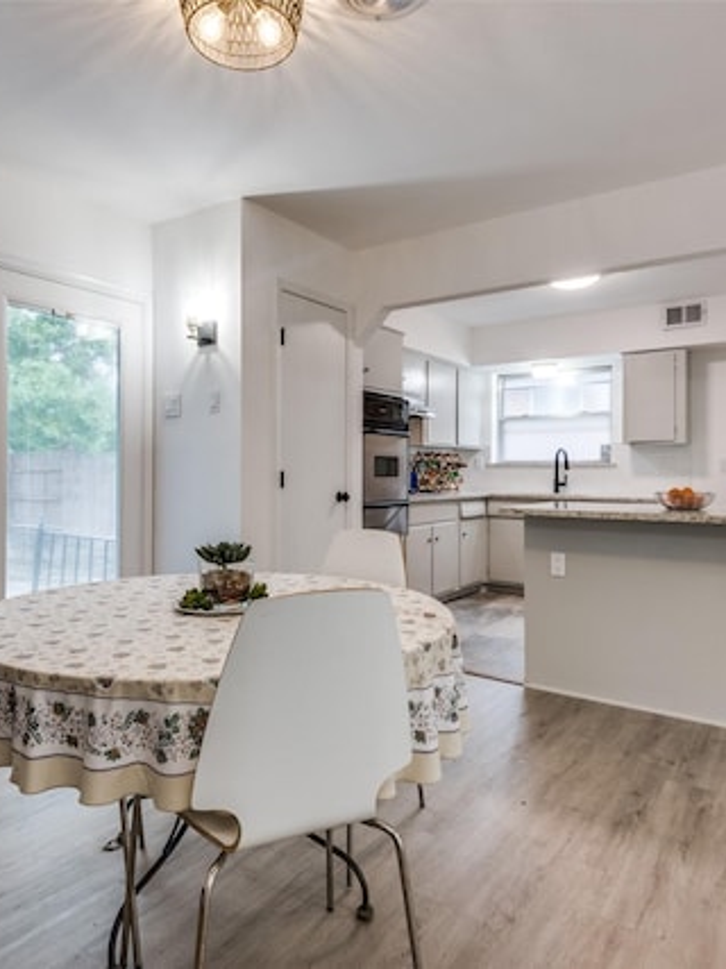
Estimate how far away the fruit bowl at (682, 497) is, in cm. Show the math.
Opposite edges: (657, 495), (715, 498)
Real size ≈ 27.2 cm
Apparent size = √((715 − 657)² + (498 − 495)²) = 58 px
Focal length ≈ 660 px
Depth = focal length × real size / apparent size = 660 × 27.2 / 58 = 309.5 cm
